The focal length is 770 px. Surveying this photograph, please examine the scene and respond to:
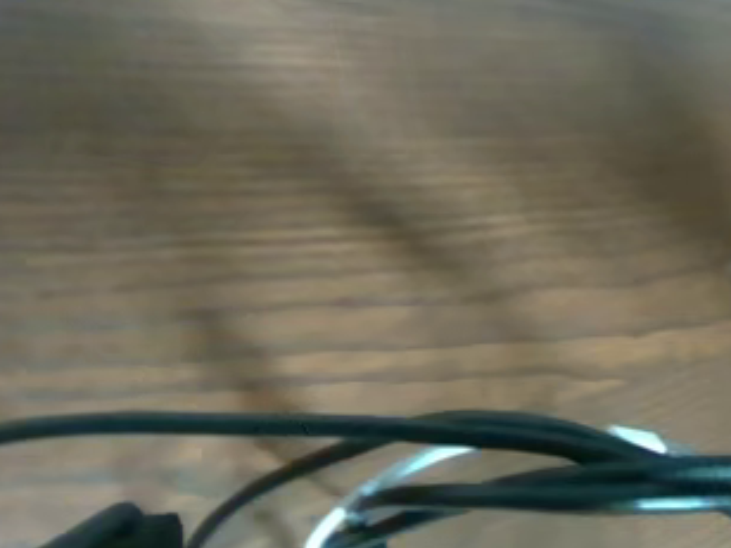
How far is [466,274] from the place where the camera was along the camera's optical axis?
13.26 inches

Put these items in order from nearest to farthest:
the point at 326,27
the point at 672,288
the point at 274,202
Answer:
the point at 274,202
the point at 326,27
the point at 672,288

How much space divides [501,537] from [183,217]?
0.177 m

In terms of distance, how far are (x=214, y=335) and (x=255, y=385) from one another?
0.023 meters

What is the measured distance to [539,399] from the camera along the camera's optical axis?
0.336 m

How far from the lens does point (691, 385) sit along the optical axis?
1.234 ft

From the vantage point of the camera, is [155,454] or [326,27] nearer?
[155,454]

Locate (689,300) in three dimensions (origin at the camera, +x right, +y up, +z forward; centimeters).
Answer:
(17.3, -1.4, 39.0)

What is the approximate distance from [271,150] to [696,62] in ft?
0.922

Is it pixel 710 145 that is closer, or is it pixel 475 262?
pixel 475 262

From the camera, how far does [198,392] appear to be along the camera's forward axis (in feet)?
0.915

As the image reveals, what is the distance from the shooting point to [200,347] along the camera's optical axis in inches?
11.16

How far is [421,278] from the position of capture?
1.074 feet

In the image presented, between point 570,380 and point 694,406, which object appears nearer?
point 570,380

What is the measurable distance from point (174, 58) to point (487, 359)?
0.173 m

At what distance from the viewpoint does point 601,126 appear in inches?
15.56

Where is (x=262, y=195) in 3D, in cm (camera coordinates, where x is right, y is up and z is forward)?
(-3.8, 3.0, 30.8)

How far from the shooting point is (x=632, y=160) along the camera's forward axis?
39.9 cm

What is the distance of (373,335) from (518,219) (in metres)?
0.096

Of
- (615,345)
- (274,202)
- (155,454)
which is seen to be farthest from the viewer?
(615,345)

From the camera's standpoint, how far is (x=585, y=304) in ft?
1.181

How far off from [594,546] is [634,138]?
21.3 cm

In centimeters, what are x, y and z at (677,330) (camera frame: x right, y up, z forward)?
(16.2, -3.0, 38.2)
